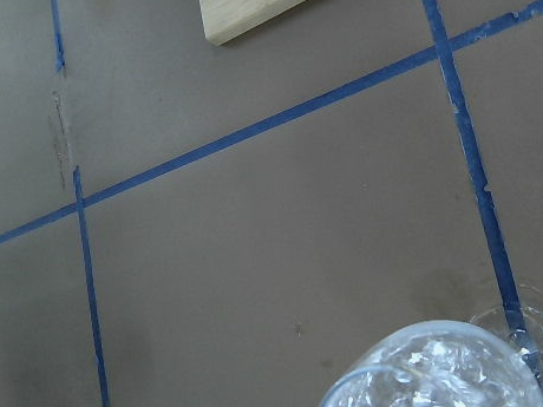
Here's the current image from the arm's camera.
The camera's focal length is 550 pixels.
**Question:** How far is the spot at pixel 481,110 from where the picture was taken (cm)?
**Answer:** 35.7 cm

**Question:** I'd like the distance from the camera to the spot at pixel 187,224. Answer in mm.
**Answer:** 503 mm

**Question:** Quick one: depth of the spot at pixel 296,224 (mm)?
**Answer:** 435 mm

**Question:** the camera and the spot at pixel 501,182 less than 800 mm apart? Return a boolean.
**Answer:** true

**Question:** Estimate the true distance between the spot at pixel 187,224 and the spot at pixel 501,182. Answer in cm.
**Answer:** 27.7 cm

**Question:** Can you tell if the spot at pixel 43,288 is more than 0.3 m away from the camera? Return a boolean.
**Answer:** true

